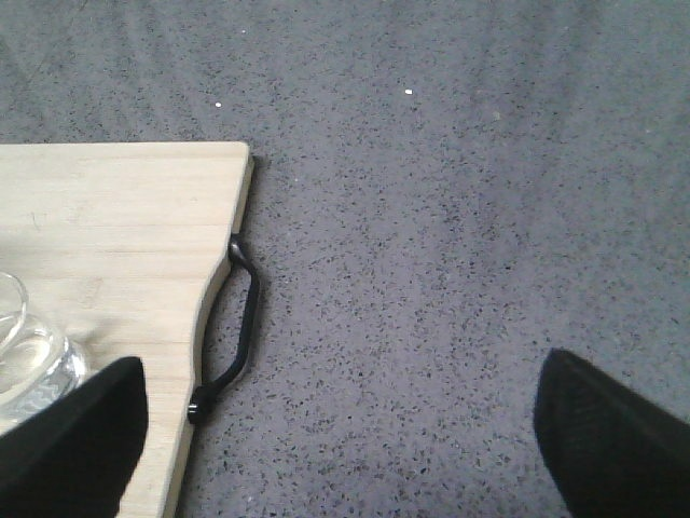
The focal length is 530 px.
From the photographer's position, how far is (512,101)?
40.9cm

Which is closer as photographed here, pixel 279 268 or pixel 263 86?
pixel 279 268

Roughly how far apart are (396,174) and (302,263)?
97 millimetres

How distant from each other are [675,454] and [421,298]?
8.92 inches

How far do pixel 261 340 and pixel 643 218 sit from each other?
24.3 cm

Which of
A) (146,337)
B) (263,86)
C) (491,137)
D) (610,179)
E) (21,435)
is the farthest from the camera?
(263,86)

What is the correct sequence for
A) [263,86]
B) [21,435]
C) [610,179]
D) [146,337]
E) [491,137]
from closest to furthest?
[21,435], [146,337], [610,179], [491,137], [263,86]

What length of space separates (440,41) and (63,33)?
35.8 centimetres

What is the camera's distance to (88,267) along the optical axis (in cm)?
30.7

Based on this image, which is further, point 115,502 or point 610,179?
point 610,179

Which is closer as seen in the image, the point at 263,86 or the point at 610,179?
the point at 610,179

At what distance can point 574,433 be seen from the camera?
0.335ft

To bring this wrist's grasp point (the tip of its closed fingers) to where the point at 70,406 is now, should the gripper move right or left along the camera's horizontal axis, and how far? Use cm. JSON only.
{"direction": "left", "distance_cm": 4.8}

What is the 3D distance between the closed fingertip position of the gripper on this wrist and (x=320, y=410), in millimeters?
156

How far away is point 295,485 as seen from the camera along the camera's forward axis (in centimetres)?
24.3

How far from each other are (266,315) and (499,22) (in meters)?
0.354

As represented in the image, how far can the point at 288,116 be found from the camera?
41.5 centimetres

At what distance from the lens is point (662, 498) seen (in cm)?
7.7

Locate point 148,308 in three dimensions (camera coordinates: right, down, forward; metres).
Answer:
(-0.109, 0.033, 0.287)

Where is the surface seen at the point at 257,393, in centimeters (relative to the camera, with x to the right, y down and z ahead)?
(-4.7, 7.5, 27.2)

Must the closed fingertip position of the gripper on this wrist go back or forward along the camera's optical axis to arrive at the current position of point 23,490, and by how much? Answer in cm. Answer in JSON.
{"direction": "back", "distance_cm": 4.5}

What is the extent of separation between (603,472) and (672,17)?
0.508m

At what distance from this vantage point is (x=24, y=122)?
427 millimetres

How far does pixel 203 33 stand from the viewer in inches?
19.58

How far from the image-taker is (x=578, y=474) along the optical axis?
0.331ft

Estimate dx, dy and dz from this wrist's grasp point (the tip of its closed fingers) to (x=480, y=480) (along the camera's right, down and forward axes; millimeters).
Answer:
(59, 73, 123)

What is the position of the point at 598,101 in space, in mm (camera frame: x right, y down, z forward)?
(189, -110, 402)
